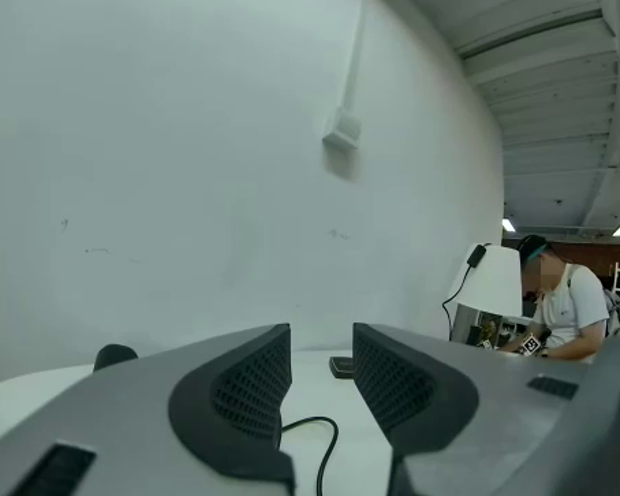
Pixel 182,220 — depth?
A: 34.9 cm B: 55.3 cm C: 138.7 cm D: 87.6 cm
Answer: A: 34.9 cm
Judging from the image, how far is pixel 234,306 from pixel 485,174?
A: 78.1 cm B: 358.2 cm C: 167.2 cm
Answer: C: 167.2 cm
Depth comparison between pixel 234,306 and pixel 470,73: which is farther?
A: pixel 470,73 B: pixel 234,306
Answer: A: pixel 470,73
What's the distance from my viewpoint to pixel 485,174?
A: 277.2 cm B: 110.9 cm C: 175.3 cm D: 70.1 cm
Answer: B: 110.9 cm
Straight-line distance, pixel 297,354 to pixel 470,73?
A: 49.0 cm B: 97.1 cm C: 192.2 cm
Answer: C: 192.2 cm
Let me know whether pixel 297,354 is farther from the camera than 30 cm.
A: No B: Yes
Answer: B: Yes
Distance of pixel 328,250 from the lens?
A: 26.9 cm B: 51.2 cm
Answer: B: 51.2 cm
